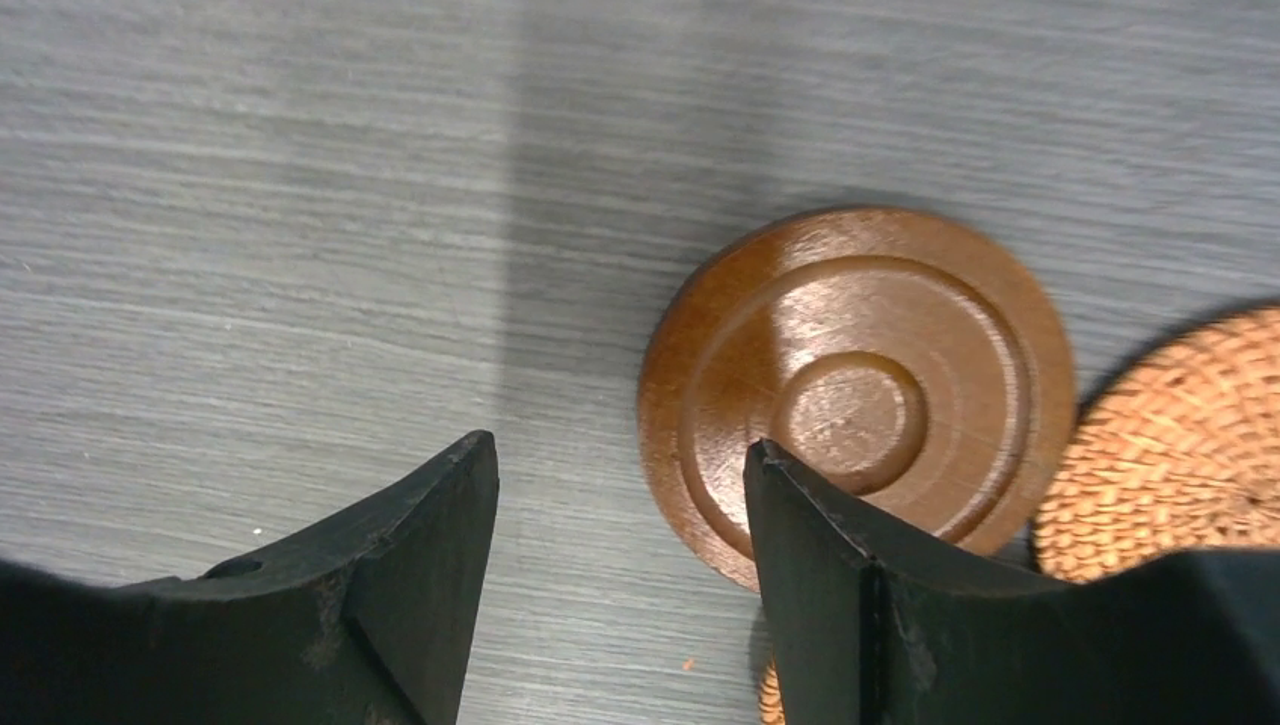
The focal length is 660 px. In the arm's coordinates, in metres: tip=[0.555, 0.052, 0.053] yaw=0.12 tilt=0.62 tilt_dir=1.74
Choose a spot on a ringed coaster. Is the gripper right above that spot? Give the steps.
Ringed coaster: pixel (861, 393)
Going straight down, the gripper lands at: (624, 407)
Error right in the picture ≈ 0.062 m
Error up in the picture ≈ 0.006 m
Picture right, in the arm's axes = (cos(yaw), sin(yaw)) = (cos(0.12), sin(0.12)) = (0.993, 0.120)
Picture up, in the arm's axes = (-sin(yaw), cos(yaw)) = (-0.120, 0.993)
Move = error right × picture right + error up × picture up = 0.062 × (0.993, 0.120) + 0.006 × (-0.120, 0.993) = (0.061, 0.013) m
Target = tip + move = (0.555, 0.052) + (0.061, 0.013) = (0.616, 0.065) m
Length of the move = √(0.061² + 0.013²) = 0.062 m
Lined up (within 0.02 m)? 0.062 ≥ 0.02, so no
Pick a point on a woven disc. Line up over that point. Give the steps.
Woven disc: pixel (1164, 452)
Going straight down, the gripper lands at: (624, 407)
Error right in the picture ≈ 0.142 m
Error up in the picture ≈ -0.009 m
Picture right, in the arm's axes = (cos(yaw), sin(yaw)) = (cos(0.12), sin(0.12)) = (0.993, 0.120)
Picture up, in the arm's axes = (-sin(yaw), cos(yaw)) = (-0.120, 0.993)
Move = error right × picture right + error up × picture up = 0.142 × (0.993, 0.120) + (-0.009) × (-0.120, 0.993) = (0.142, 0.008) m
Target = tip + move = (0.555, 0.052) + (0.142, 0.008) = (0.697, 0.060) m
Length of the move = √(0.142² + 0.008²) = 0.142 m
Lined up before moving (within 0.02 m)? 0.142 ≥ 0.02, so no
